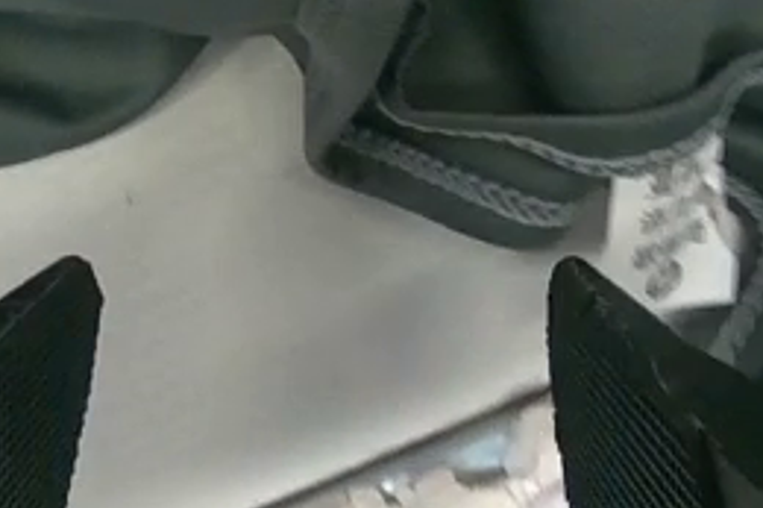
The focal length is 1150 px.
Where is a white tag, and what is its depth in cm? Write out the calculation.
Location: (667, 215)
Edge pixels: (610, 234), (732, 219)
Size in the image = sqrt((732 - 610)^2 + (234 - 219)^2) = 123 px
Physical size ≈ 2.1 cm
Distance from the camera = focal length * physical size / size in the image = 1150 * 2.1 / 123 = 19.6 cm
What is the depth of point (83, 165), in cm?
19.4
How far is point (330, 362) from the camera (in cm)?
20.3
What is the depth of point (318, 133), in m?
0.169
